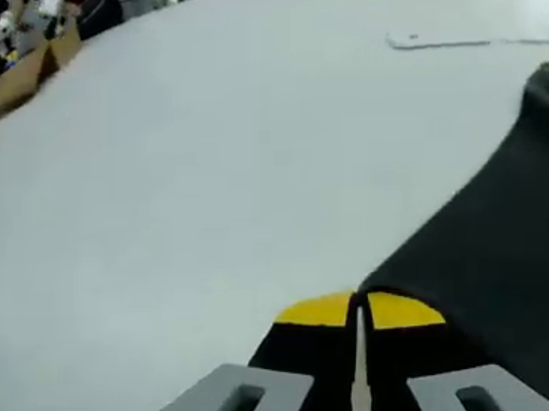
Say whether the spot at pixel (210, 230) sits closer to the lens than the white table at (208, 148) does. Yes or no?
yes
At what distance from the camera does the garment at (539, 223) appear? Reply in plain English.
It's 0.135 meters away.
I'd like the distance from the camera to the spot at pixel (229, 302). Reply in plain English.
0.175 meters from the camera.
